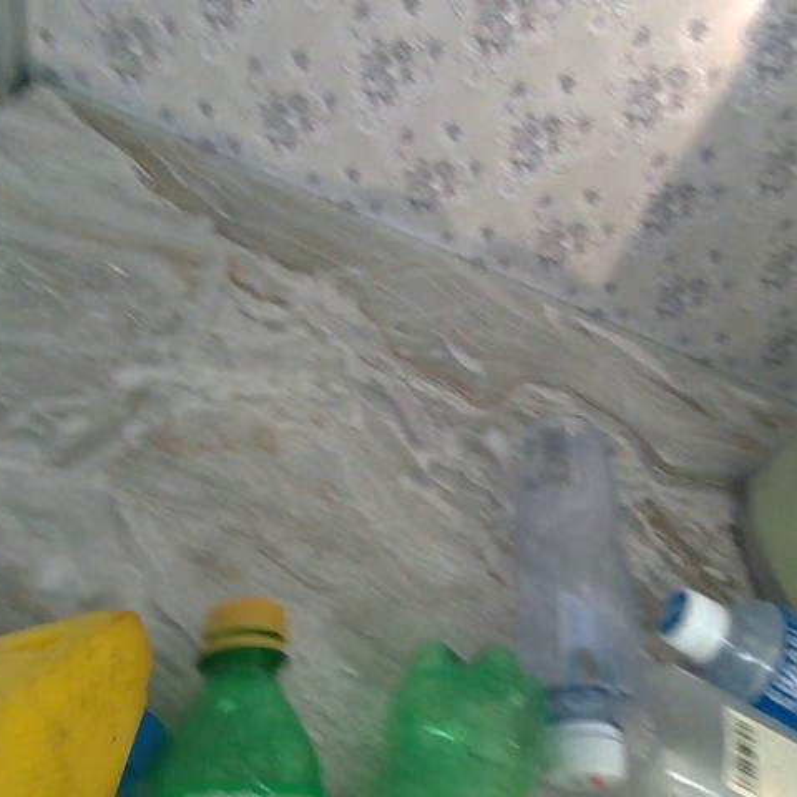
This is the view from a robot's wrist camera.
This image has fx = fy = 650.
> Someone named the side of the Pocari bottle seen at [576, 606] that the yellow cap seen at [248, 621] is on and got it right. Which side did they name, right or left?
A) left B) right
A) left
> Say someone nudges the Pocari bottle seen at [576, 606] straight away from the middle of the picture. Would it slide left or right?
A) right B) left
A) right
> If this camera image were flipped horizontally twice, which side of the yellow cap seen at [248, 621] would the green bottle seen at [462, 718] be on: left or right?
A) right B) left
A) right
